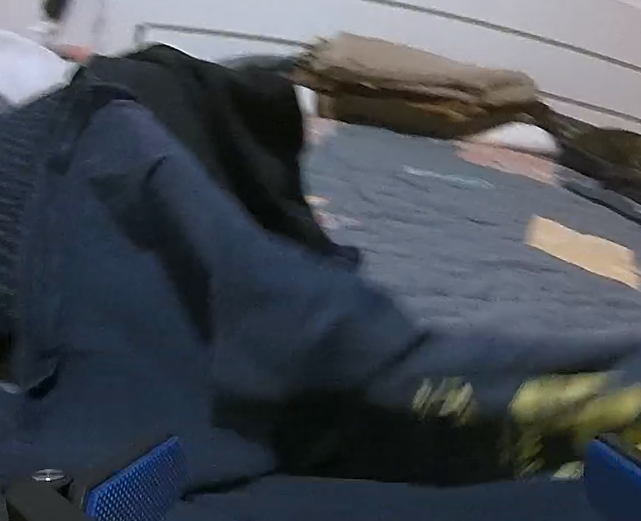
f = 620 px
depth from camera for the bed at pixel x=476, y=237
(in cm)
94.0cm, roughly.
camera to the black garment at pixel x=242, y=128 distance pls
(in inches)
Approximately 23.8in.
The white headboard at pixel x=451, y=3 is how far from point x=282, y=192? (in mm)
Best guess: 1339mm.
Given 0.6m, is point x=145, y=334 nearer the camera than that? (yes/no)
yes
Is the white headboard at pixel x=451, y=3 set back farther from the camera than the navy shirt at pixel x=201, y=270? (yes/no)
yes
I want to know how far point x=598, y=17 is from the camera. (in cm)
I'd say 172.5cm.
